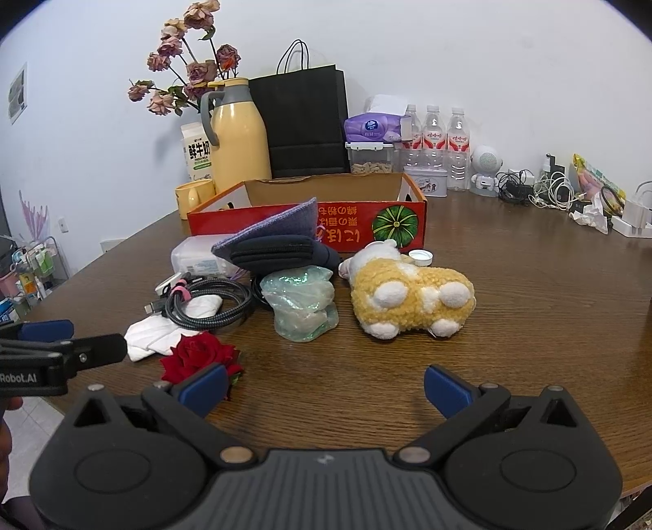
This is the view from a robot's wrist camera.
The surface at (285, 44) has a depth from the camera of 62.7 centimeters.
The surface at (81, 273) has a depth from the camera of 45.0 centimeters.
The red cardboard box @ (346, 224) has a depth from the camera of 37.4 centimeters.
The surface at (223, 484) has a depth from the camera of 4.6 centimeters.
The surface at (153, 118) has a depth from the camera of 81.8 centimeters.
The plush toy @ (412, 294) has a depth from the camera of 22.0 centimeters.
